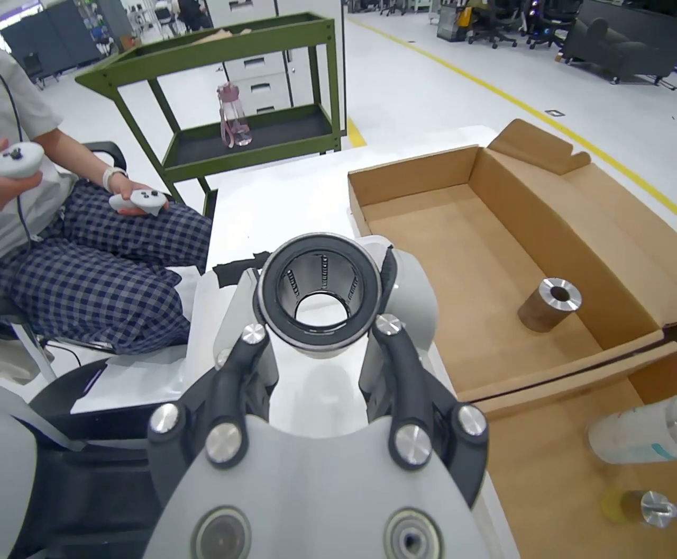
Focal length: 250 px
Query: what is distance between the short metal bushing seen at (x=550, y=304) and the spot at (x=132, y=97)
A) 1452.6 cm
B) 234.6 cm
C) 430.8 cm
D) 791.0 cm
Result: C)
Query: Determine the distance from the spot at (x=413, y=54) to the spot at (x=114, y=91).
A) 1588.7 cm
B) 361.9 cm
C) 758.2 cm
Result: B)
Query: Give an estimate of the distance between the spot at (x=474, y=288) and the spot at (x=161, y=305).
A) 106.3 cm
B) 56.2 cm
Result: B)
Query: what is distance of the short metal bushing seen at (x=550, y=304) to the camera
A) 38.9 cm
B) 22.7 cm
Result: B)
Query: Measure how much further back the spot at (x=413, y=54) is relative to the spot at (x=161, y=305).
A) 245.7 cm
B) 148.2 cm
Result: A)
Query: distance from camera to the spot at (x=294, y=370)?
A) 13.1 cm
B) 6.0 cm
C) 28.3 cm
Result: C)
